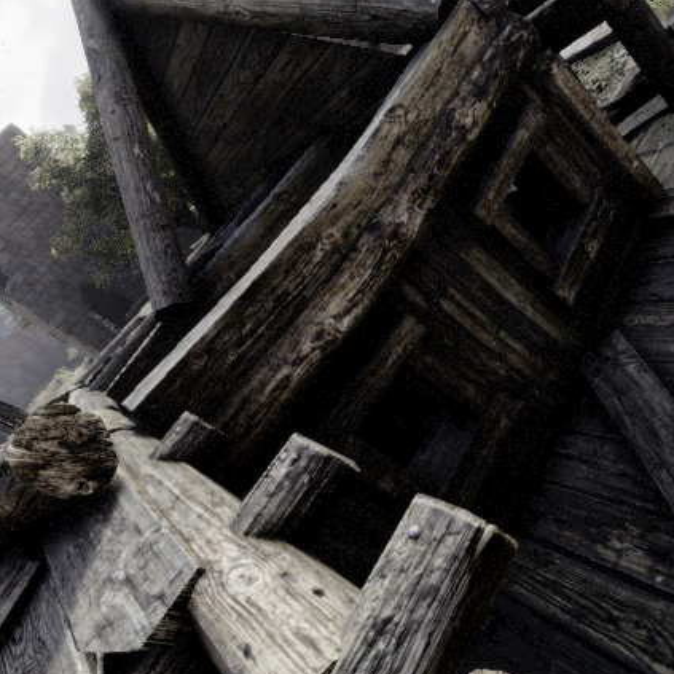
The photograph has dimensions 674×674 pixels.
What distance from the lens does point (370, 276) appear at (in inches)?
149

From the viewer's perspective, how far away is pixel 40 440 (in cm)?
243

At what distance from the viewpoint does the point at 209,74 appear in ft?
24.0

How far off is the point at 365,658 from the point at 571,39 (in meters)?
7.19

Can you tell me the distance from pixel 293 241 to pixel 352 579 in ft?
7.90

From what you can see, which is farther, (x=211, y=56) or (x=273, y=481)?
(x=211, y=56)

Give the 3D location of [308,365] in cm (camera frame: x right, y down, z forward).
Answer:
(-18, 21, 359)

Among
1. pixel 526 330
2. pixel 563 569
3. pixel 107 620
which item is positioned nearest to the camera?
pixel 107 620

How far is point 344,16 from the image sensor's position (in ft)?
16.0

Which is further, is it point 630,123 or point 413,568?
point 630,123

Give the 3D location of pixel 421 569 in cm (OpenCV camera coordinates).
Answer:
(22, 60, 128)

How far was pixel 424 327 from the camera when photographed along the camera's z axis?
3990 millimetres

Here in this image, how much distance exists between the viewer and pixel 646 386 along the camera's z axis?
397 cm

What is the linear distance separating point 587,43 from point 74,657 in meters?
16.2

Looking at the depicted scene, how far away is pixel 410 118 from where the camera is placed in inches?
162

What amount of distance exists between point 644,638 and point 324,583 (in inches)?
107

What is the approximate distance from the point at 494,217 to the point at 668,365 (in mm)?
1974

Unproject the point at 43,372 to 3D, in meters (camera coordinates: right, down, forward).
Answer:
(-28.28, 3.60, 54.62)

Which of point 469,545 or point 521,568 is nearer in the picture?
point 469,545

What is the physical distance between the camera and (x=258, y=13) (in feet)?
18.2

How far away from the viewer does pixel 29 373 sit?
54058 mm

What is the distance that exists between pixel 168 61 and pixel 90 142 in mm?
11381

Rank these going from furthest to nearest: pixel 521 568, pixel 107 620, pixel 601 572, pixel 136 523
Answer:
pixel 521 568 > pixel 601 572 > pixel 136 523 > pixel 107 620
